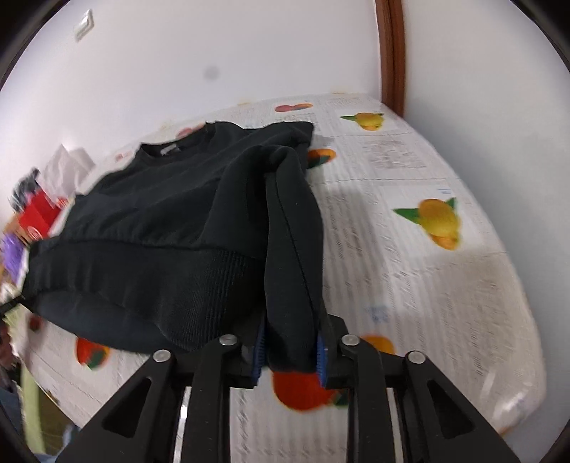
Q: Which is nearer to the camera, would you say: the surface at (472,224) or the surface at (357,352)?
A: The surface at (357,352) is in front.
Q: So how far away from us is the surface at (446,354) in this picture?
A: I'd estimate 12.1 centimetres.
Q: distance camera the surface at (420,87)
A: About 33.7 centimetres from the camera.
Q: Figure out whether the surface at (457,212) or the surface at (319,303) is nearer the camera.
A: Should be the surface at (319,303).
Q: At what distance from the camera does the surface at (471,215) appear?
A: Maybe 19.8 centimetres.
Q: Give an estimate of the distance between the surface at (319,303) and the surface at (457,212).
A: approx 22.0 centimetres
